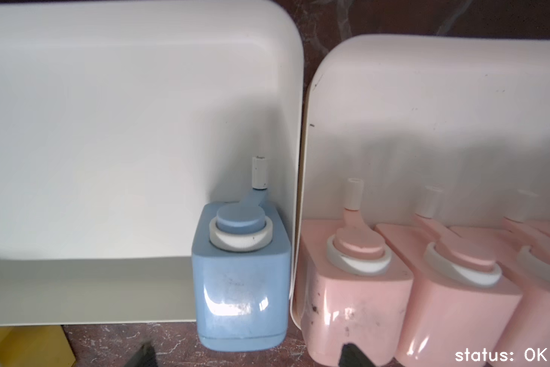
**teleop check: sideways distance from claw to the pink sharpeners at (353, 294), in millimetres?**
56 millimetres right

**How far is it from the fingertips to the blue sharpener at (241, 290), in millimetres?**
40 millimetres

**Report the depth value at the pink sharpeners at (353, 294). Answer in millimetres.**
136 millimetres

